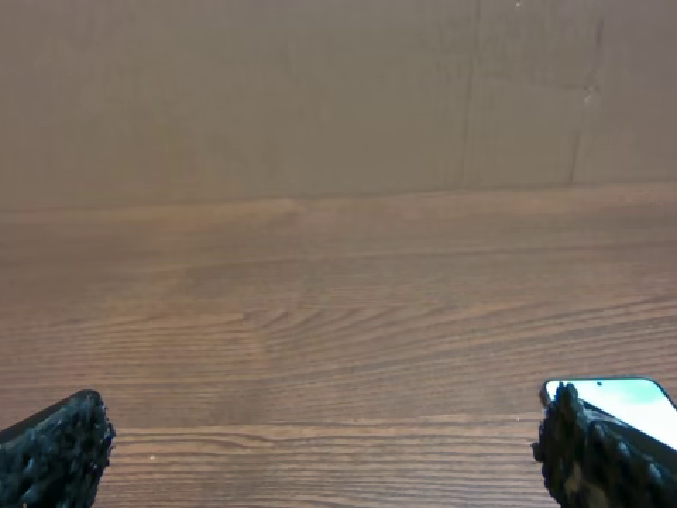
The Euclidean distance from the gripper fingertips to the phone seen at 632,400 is 27.8 cm.
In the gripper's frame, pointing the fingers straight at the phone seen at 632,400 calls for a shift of 19.1 cm to the right and 13.7 cm down.
